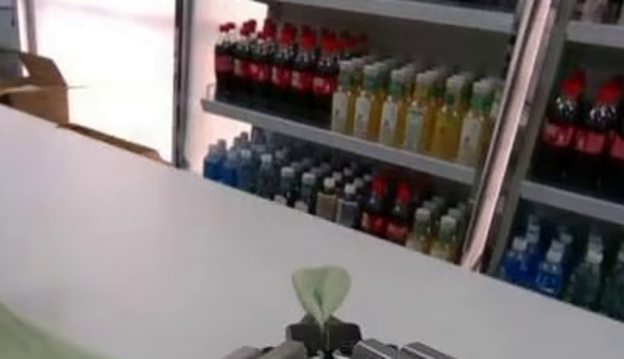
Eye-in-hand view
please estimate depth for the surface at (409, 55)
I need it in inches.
63.2 in
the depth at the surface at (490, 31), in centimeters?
147.0 cm
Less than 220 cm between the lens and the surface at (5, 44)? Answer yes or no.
No
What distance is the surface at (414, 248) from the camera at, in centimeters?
137.8 cm
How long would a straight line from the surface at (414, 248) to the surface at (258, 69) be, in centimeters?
67.8 cm
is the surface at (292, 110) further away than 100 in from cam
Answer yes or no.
No
